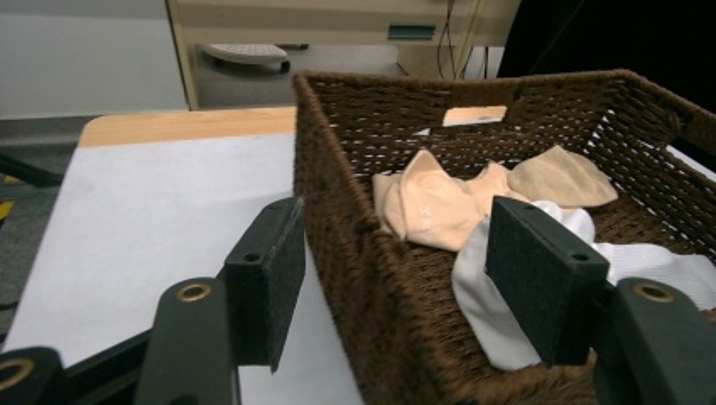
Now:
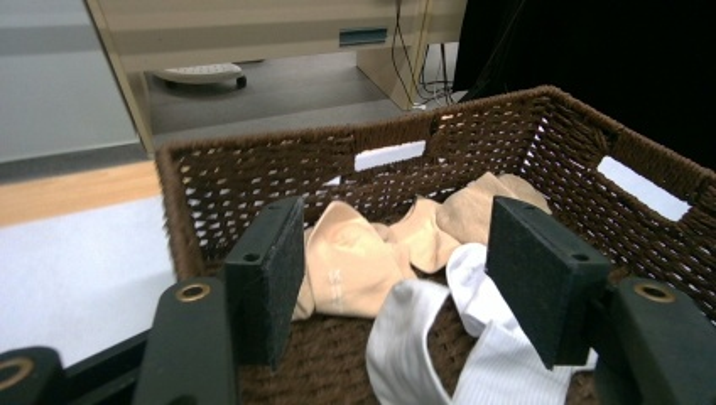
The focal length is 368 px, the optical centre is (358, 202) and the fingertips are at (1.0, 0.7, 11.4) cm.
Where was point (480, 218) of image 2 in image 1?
[550, 183]
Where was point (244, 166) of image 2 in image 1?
[355, 103]
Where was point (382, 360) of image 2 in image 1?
[473, 278]
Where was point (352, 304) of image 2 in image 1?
[438, 237]
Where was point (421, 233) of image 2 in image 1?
[494, 191]
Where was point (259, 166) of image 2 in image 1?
[367, 105]
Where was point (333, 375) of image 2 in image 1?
[423, 291]
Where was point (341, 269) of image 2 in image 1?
[430, 206]
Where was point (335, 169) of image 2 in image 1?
[427, 120]
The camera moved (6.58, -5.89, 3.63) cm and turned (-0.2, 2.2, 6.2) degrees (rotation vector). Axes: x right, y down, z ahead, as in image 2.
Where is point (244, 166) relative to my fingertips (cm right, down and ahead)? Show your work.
In image 1: (355, 103)
Lens distortion: small
Corrected for the turn = (355, 103) rotated by (0.2, -2.2, -6.2) degrees = (330, 103)
Disparity in x = 330 - 244 = 86 px
Pixels from centre = 330 - 358 = -28 px
Depth = (focal length × move right - pixels from centre × move ahead) / disparity = (368 × 6.58 - (-28) × 3.63) / 86 = (2421.44 - (-101.64)) / 86 = 2523.08 / 86 = 29.3 cm
Right of the camera = (x - centre x) × depth / focal length = (244 - 358) × 29.3 / 368 = -9.1 cm
Down from the camera = (y - centre y) × depth / focal length = (166 - 202) × 29.3 / 368 = -2.9 cm
From the fingertips = (right, down, depth) - fingertips = (-9.1, -2.9, 29.3) - (1.0, 0.7, 11.4) = (-10.1, -3.6, 17.9) cm
Between the fingers? no
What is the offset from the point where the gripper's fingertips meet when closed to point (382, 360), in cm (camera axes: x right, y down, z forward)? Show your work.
In image 1: (473, 278)
Lens distortion: small
Corrected for the turn = (473, 278) rotated by (0.2, -2.2, -6.2) degrees = (465, 264)
Disparity in y = 264 - 360 = -96 px
Pixels from centre = 264 - 202 = 62 px
Depth = (focal length × move down - pixels from centre × move ahead) / disparity = (368 × (-5.89) - 62 × 3.63) / (-96) = (-2167.52 - 225.06) / (-96) = -2392.58 / (-96) = 24.9 cm
Right of the camera = (x - centre x) × depth / focal length = (382 - 358) × 24.9 / 368 = 1.6 cm
Down from the camera = (y - centre y) × depth / focal length = (360 - 202) × 24.9 / 368 = 10.7 cm
From the fingertips = (right, down, depth) - fingertips = (1.6, 10.7, 24.9) - (1.0, 0.7, 11.4) = (0.6, 10.0, 13.5) cm
Between the fingers? no
